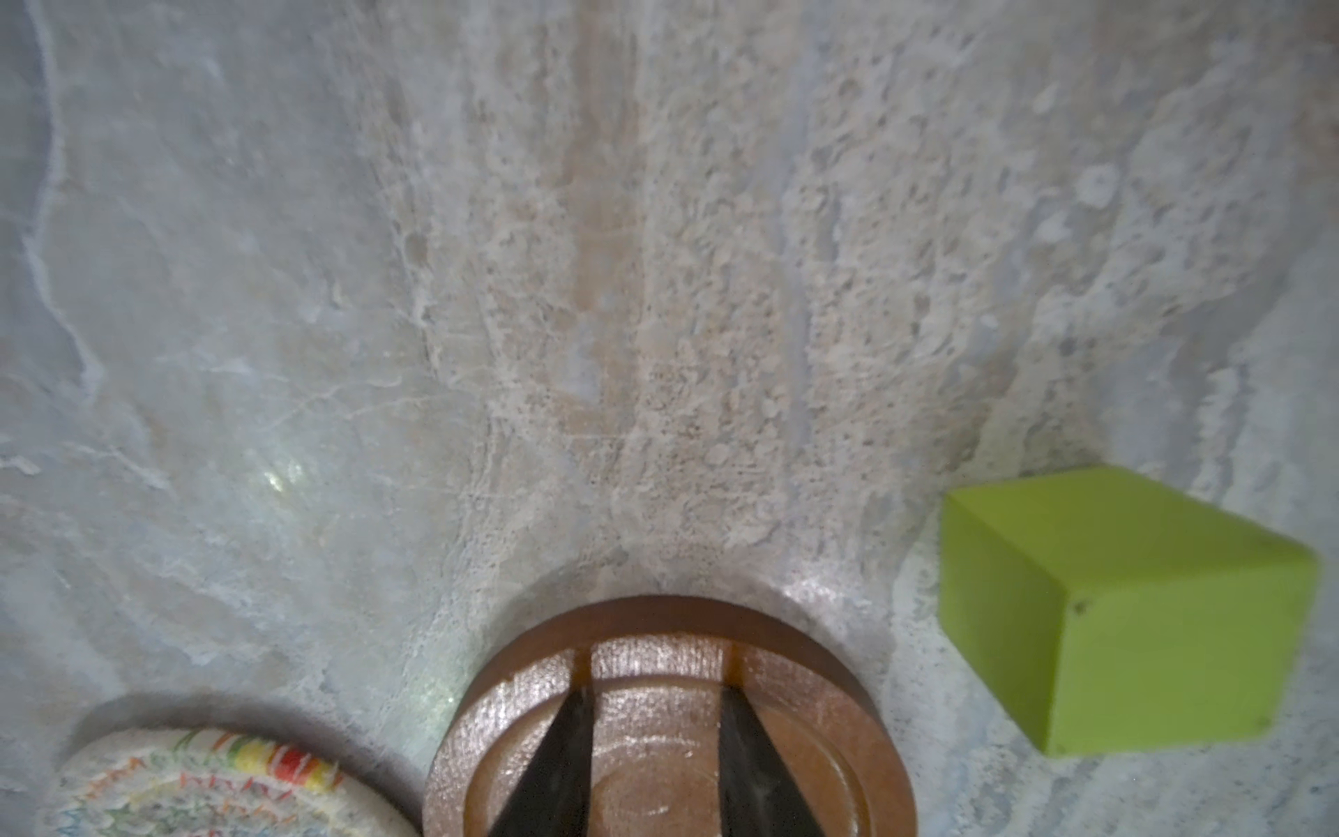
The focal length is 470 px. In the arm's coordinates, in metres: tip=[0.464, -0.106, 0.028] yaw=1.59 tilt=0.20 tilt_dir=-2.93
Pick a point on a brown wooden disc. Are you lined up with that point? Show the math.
Brown wooden disc: pixel (657, 649)
Where the gripper would land: (652, 707)
Offset right in the picture ≈ 0.001 m
Offset up in the picture ≈ 0.014 m
Picture right, in the arm's axes = (cos(yaw), sin(yaw)) = (cos(1.59), sin(1.59)) = (-0.019, 1.000)
Picture up, in the arm's axes = (-sin(yaw), cos(yaw)) = (-1.000, -0.019)
Move = offset right × picture right + offset up × picture up = 0.001 × (-0.019, 1.000) + 0.014 × (-1.000, -0.019) = (-0.014, 0.001) m
New position = tip + move = (0.464, -0.106) + (-0.014, 0.001) = (0.450, -0.105) m
Distance to move = √((-0.014)² + 0.001²) = 0.014 m
Lined up (within 0.02 m)? 0.014 < 0.02, so yes
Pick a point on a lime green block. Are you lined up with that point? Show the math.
Lime green block: pixel (1123, 602)
Where the gripper would land: (652, 707)
Offset right in the picture ≈ 0.065 m
Offset up in the picture ≈ 0.039 m
Picture right, in the arm's axes = (cos(yaw), sin(yaw)) = (cos(1.59), sin(1.59)) = (-0.019, 1.000)
Picture up, in the arm's axes = (-sin(yaw), cos(yaw)) = (-1.000, -0.019)
Move = offset right × picture right + offset up × picture up = 0.065 × (-0.019, 1.000) + 0.039 × (-1.000, -0.019) = (-0.040, 0.064) m
New position = tip + move = (0.464, -0.106) + (-0.040, 0.064) = (0.424, -0.042) m
Distance to move = √((-0.040)² + 0.064²) = 0.075 m
Lined up (within 0.02 m)? 0.075 ≥ 0.02, so no
